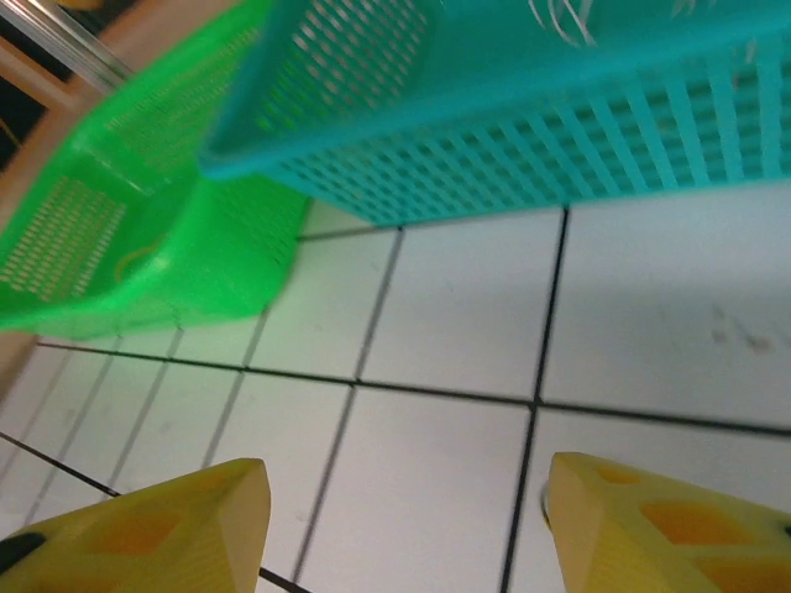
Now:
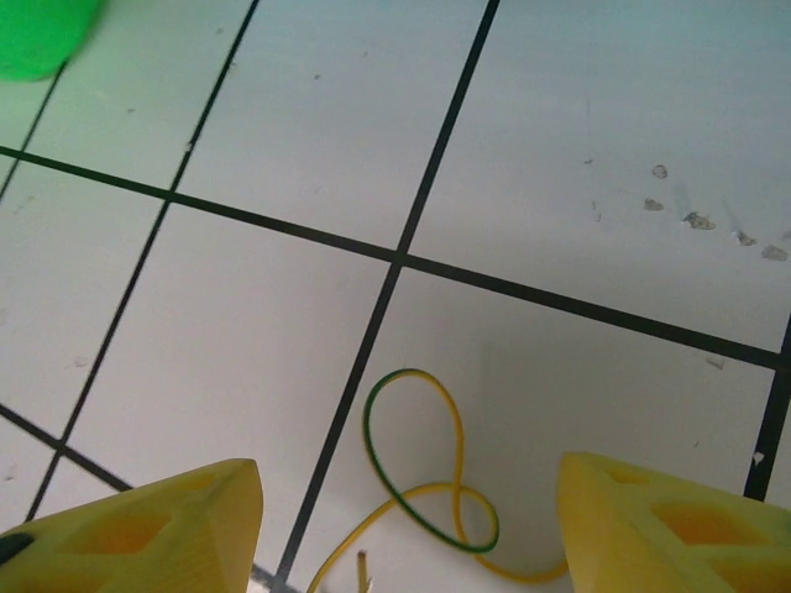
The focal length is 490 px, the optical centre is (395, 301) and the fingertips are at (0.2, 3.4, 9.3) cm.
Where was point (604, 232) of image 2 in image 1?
[687, 363]
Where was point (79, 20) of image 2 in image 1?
[278, 277]
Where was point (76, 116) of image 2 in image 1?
[279, 337]
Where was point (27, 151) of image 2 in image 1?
[248, 365]
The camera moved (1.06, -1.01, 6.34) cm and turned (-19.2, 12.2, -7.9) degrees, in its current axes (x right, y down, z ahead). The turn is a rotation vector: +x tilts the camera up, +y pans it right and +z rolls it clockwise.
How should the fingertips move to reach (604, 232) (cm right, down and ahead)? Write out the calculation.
In image 1: (687, 363)
Lens distortion: small
Without the rotation = (687, 363) rotated by (19.2, -12.2, 7.9) degrees = (561, 228)
Parallax in x = 561 - 604 = -43 px
Pixels from centre = 561 - 395 = 166 px
Depth = (focal length · move right - pixels from centre · move ahead) / parallax = (490 · 1.06 - 166 · 6.34) / (-43) = (519.4 - 1052.44) / (-43) = -533.04 / (-43) = 12.4 cm
Right of the camera = (x - centre x) · depth / focal length = (604 - 395) · 12.4 / 490 = 5.3 cm
Down from the camera = (y - centre y) · depth / focal length = (232 - 301) · 12.4 / 490 = -1.7 cm
From the fingertips = (right, down, depth) - fingertips = (5.3, -1.7, 12.4) - (0.2, 3.4, 9.3) = (5.1, -5.1, 3.1) cm
Would closing now pinch that exact spot? no
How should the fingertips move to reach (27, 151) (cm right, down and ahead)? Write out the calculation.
In image 1: (248, 365)
Lens distortion: small
Without the rotation = (248, 365) rotated by (19.2, -12.2, 7.9) degrees = (123, 166)
Parallax in x = 123 - 27 = 96 px
Pixels from centre = 123 - 395 = -272 px
Depth = (focal length · move right - pixels from centre · move ahead) / parallax = (490 · 1.06 - (-272) · 6.34) / 96 = (519.4 - (-1724.48)) / 96 = 2243.88 / 96 = 23.4 cm
Right of the camera ≈ -17.8 cm
Down from the camera ≈ -7.3 cm
From the fingertips = (right, down, depth) - fingertips = (-17.8, -7.3, 23.4) - (0.2, 3.4, 9.3) = (-18.0, -10.7, 14.1) cm
Would closing now pinch that exact spot? no
